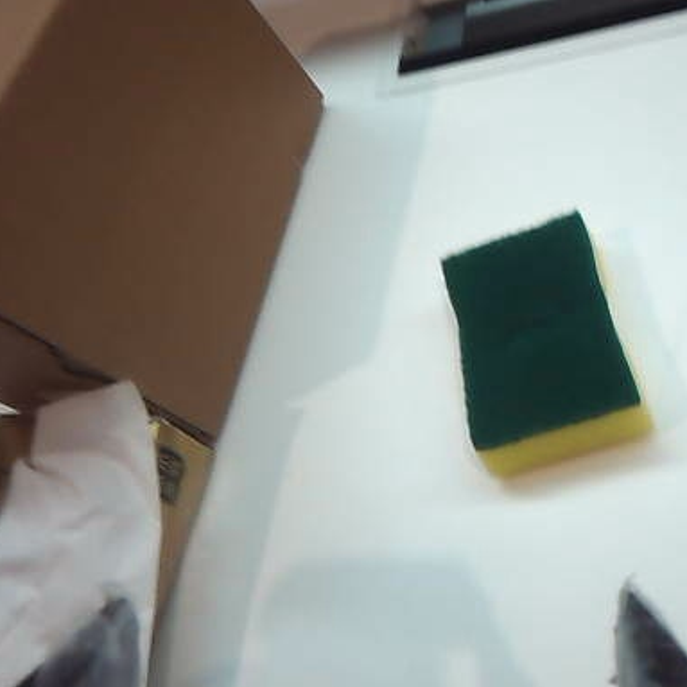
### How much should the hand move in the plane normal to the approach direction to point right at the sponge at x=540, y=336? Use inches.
right 1.6, then down 4.6

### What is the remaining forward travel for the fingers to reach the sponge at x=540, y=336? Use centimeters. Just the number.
22.1

